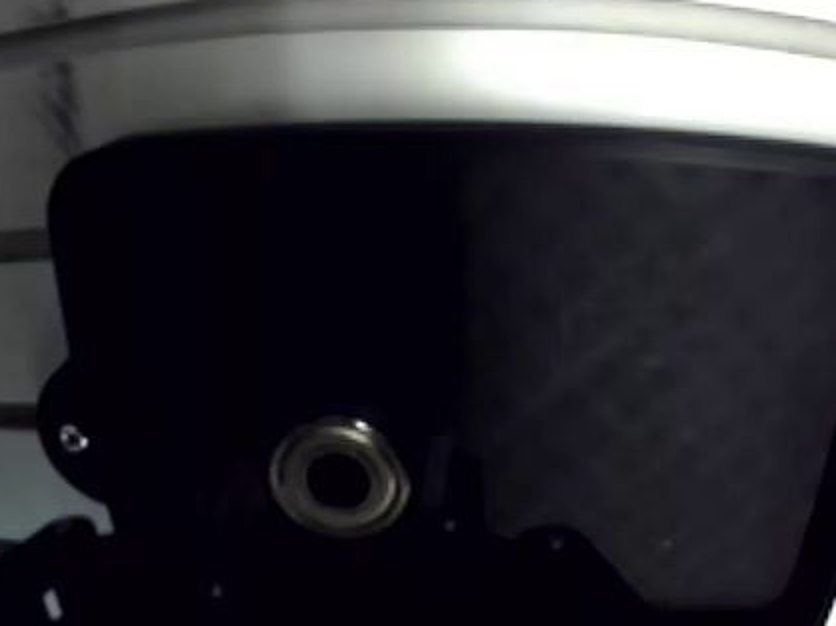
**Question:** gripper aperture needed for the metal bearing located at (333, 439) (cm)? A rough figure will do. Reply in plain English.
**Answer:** Around 3 cm, I'd say.

